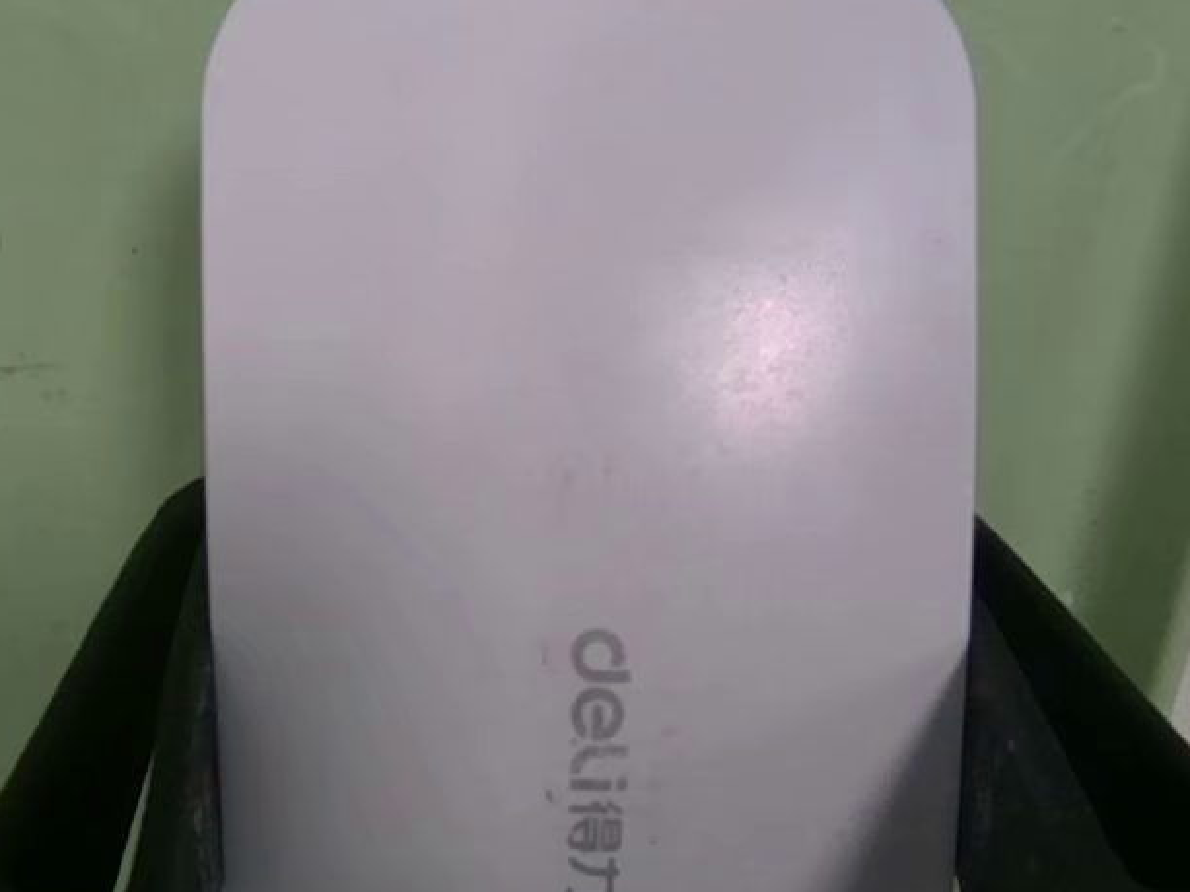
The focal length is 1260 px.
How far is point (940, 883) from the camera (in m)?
0.109
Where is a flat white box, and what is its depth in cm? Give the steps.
Location: (586, 341)
Edge pixels: (209, 571), (971, 571)
Apparent span = 971 - 209 = 762 px
Actual span: about 6.5 cm
Distance = focal length * actual span / apparent span = 1260 * 6.5 / 762 = 10.7 cm
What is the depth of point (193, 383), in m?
0.132
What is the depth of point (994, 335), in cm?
13.0
